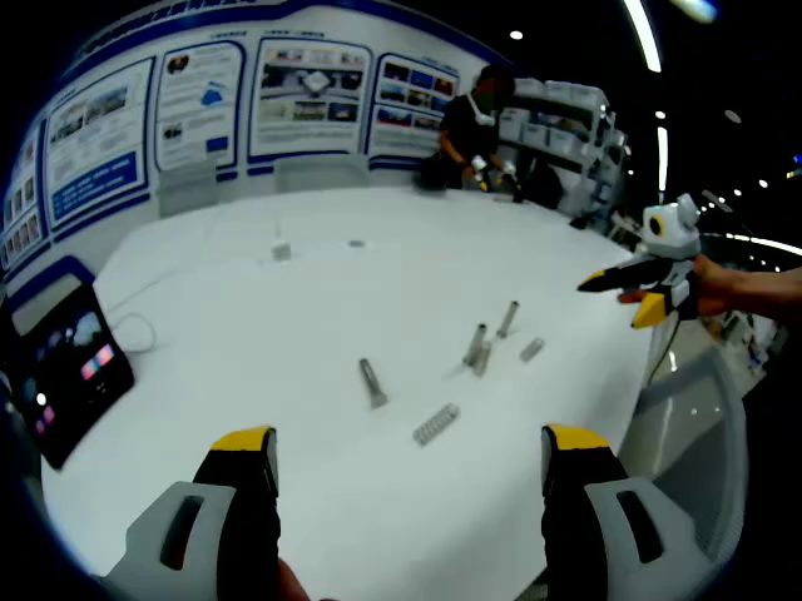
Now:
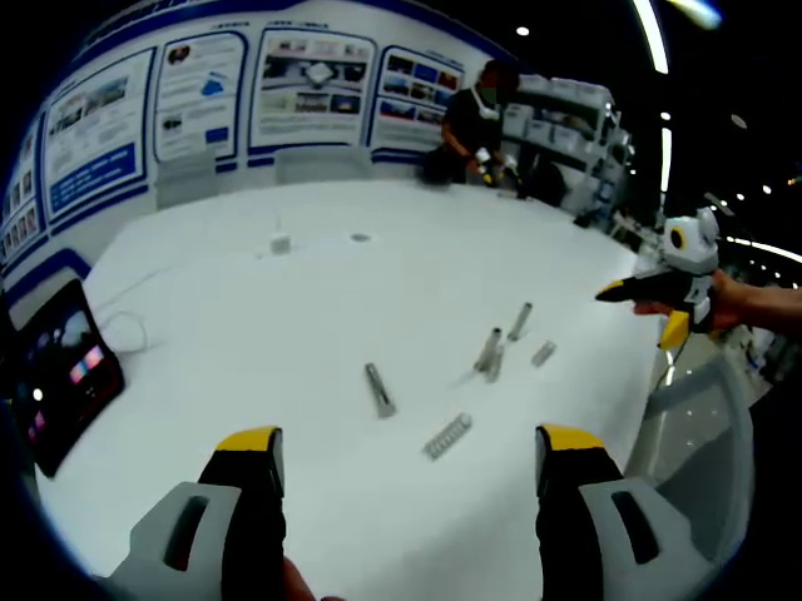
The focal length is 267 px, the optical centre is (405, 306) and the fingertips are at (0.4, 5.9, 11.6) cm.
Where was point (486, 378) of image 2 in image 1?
[474, 372]
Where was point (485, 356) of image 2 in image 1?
[473, 351]
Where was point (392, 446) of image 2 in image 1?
[384, 433]
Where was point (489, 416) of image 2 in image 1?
[477, 407]
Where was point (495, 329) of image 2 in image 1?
[481, 325]
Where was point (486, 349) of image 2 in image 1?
[474, 345]
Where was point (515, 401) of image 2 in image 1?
[503, 394]
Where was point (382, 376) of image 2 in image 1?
[375, 370]
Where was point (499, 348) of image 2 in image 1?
[486, 344]
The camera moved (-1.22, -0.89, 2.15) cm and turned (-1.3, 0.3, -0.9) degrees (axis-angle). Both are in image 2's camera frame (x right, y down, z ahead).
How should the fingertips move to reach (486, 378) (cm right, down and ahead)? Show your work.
In image 1: (474, 372)
Lens distortion: too large to triangulate
Estimated depth ≈ 28.5 cm
Right of the camera ≈ 9.3 cm
Down from the camera ≈ 8.2 cm
From the fingertips = (right, down, depth) - fingertips = (9.3, 8.2, 28.5) - (0.4, 5.9, 11.6) = (8.9, 2.3, 16.9) cm
Between the fingers? no
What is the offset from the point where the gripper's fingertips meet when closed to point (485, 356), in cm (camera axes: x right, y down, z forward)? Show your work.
In image 1: (473, 351)
Lens distortion: too large to triangulate
Estimated depth ≈ 28.2 cm
Right of the camera ≈ 8.9 cm
Down from the camera ≈ 5.5 cm
From the fingertips = (right, down, depth) - fingertips = (8.9, 5.5, 28.2) - (0.4, 5.9, 11.6) = (8.5, -0.4, 16.6) cm
Between the fingers? no
